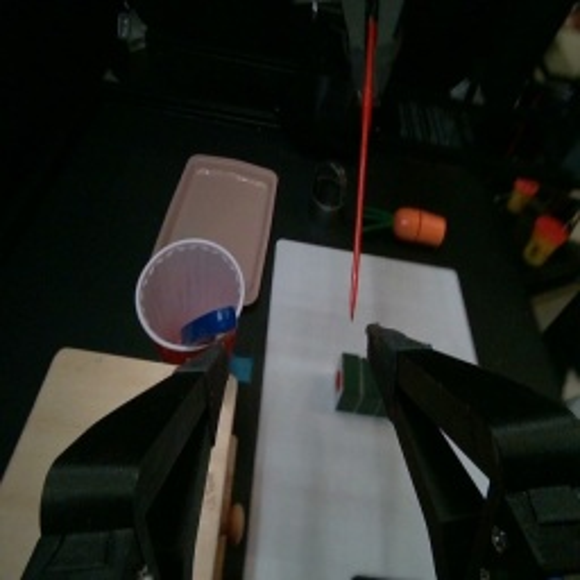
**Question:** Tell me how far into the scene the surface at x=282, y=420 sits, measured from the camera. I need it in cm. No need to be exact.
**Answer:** Approximately 38 centimeters.

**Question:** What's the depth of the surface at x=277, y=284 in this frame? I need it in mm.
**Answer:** The depth is 470 millimeters.

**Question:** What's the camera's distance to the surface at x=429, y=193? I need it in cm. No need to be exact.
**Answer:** Somewhere near 61 centimeters.

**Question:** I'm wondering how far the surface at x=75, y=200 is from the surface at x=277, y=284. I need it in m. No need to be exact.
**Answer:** It's about 0.29 meters.

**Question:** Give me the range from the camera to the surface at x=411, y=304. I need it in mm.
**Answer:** Maybe 485 millimeters.

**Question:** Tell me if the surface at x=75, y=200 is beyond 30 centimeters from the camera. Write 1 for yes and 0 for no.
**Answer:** 1

